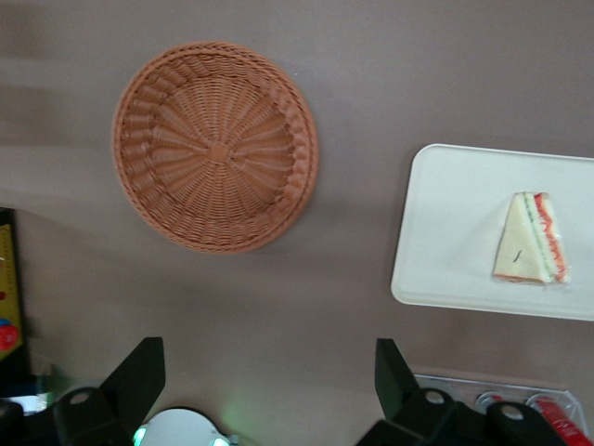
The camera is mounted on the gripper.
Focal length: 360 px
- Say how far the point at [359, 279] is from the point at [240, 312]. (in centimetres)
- The point at [359, 279] and the point at [240, 312] are 21.6 cm apart.
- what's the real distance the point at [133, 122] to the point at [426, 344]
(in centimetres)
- A string stretched from the point at [133, 122] to the point at [426, 344] would measure 60.0 cm.
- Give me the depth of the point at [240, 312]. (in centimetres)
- The range from the camera to the point at [240, 312] is 63.6 cm.
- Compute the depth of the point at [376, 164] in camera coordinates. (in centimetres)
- The distance from the camera to the point at [376, 164] is 55.4 cm.
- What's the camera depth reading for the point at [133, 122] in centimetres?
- The point at [133, 122] appears at a camera distance of 51.2 cm.
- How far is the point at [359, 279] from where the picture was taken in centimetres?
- The estimated depth of the point at [359, 279] from the camera is 60.9 cm.
